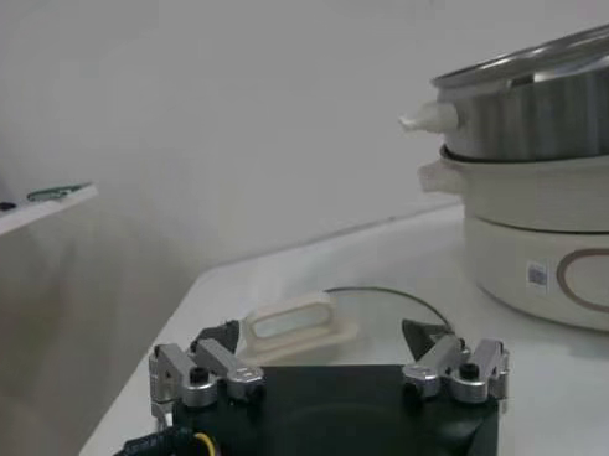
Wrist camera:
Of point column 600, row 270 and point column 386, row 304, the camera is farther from point column 386, row 304.
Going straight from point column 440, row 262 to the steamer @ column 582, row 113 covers 278 millimetres.
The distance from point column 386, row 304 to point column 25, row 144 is 688 millimetres.
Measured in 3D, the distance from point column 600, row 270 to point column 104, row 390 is 917 millimetres.
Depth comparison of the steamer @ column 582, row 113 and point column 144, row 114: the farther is point column 144, row 114.
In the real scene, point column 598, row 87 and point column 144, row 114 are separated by 639 millimetres, point to point.
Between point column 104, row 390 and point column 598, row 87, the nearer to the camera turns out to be point column 598, row 87.
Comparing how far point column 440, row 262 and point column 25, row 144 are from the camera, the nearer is point column 440, row 262.
